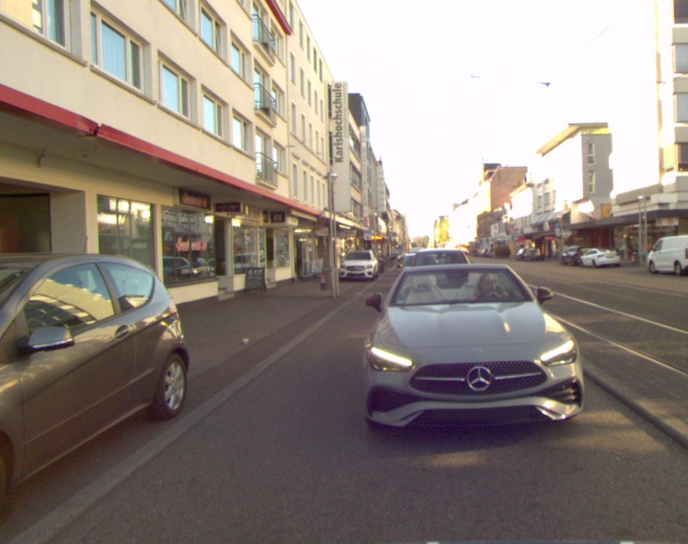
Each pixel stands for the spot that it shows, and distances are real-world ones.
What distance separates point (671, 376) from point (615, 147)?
43808 mm

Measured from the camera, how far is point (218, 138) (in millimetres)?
20233

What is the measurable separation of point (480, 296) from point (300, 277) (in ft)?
89.0

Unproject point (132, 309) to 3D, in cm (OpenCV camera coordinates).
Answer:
(-178, 32, 539)

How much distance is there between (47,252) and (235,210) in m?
6.60

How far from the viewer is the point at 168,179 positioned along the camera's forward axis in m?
13.7

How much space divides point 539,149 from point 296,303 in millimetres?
63966

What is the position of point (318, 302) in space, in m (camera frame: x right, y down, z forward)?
(-0.65, 0.98, 19.16)

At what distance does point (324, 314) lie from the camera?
52.0 feet

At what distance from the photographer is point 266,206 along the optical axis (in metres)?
22.4

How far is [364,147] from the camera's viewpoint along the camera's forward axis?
227ft

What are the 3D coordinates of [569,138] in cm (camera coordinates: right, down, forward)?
(2674, -1570, 6371)

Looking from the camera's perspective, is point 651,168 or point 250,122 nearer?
point 250,122

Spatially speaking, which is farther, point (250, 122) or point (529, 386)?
point (250, 122)

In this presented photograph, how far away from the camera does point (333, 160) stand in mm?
44638

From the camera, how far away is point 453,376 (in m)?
4.22

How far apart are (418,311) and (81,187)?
809 cm

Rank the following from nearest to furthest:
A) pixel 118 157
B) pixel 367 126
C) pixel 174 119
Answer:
pixel 118 157 → pixel 174 119 → pixel 367 126

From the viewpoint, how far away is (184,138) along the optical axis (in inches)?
666

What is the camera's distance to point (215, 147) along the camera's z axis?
1932 cm

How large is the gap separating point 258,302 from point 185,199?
14.5 ft

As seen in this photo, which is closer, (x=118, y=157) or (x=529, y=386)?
(x=529, y=386)

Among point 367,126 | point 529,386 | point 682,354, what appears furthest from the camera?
point 367,126
